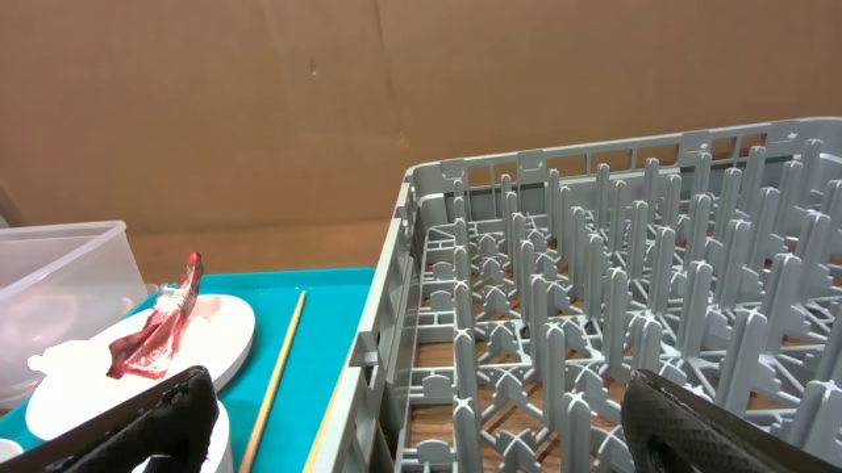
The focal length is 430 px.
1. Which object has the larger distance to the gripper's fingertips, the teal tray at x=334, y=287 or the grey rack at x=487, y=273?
teal tray
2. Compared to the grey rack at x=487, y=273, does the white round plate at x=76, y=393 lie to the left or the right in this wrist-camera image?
left
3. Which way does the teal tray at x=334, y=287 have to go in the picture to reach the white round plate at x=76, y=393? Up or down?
down
